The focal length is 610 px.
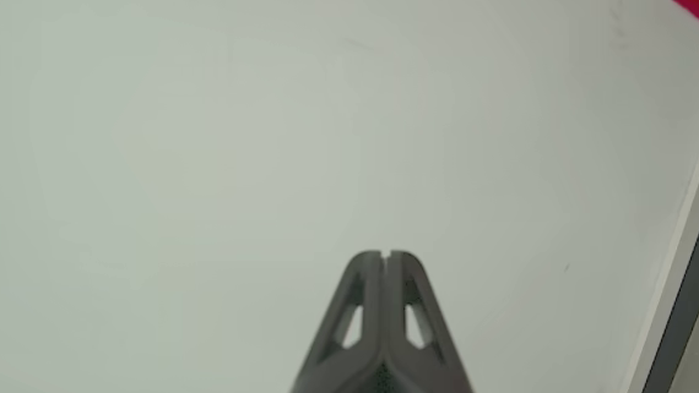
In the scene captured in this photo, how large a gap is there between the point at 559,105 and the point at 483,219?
15.3cm

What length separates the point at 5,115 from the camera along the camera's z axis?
0.654 m

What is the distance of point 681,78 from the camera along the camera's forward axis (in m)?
0.624

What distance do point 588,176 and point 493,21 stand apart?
8.20 inches

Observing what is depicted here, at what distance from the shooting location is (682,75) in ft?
2.044

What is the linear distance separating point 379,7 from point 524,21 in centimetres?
14.8

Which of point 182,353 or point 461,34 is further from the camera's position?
point 182,353

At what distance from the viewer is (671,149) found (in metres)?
0.654

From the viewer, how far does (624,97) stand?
63.3 centimetres

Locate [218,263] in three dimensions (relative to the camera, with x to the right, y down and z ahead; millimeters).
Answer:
(-155, 81, 717)

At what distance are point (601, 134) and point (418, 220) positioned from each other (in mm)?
226

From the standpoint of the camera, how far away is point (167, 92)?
64.2cm

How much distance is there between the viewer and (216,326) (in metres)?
0.749

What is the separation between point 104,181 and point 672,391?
0.798 meters

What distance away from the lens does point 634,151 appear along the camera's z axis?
0.654 metres

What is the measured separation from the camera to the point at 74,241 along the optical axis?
2.324 feet

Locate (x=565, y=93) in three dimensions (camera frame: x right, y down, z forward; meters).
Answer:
(0.231, -0.111, 0.632)

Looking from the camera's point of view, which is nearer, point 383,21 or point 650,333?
point 383,21

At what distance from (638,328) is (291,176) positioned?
1.594 feet

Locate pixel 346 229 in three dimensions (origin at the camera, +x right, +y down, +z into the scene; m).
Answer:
(-0.004, 0.039, 0.696)

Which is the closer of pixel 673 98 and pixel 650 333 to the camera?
pixel 673 98
